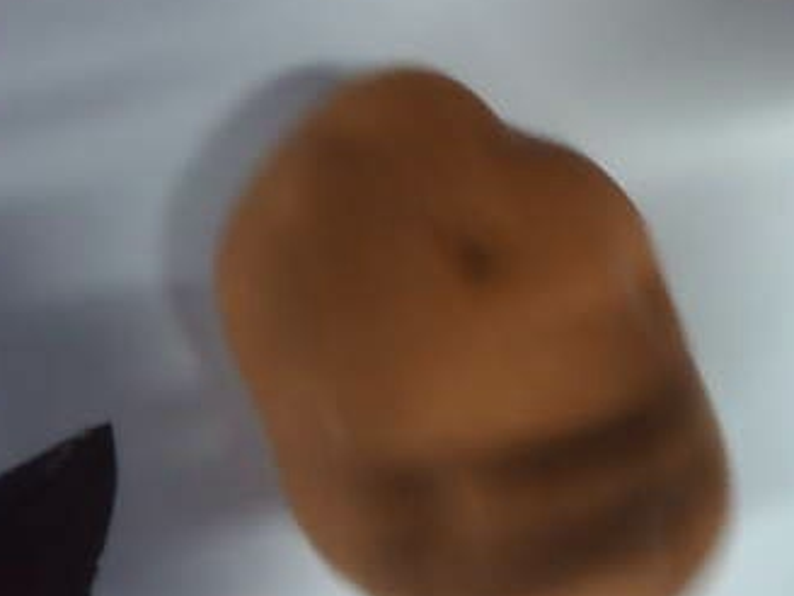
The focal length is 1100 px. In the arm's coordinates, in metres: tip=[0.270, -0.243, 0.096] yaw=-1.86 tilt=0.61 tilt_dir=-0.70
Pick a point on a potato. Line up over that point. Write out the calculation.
Potato: pixel (465, 352)
Spot straight below the gripper: (438, 458)
Gap right in the picture ≈ 0.004 m
Gap up in the picture ≈ 0.016 m
Picture right, in the arm's axes = (cos(yaw), sin(yaw)) = (cos(-1.86), sin(-1.86)) = (-0.285, -0.958)
Picture up, in the arm's axes = (-sin(yaw), cos(yaw)) = (0.958, -0.285)
Move = gap right × picture right + gap up × picture up = 0.004 × (-0.285, -0.958) + 0.016 × (0.958, -0.285) = (0.014, -0.008) m
Goal = tip + move = (0.270, -0.243) + (0.014, -0.008) = (0.284, -0.251) m
Length of the move = √(0.014² + (-0.008)²) = 0.016 m
Lined up before moving (within 0.02 m)? 0.016 < 0.02, so yes
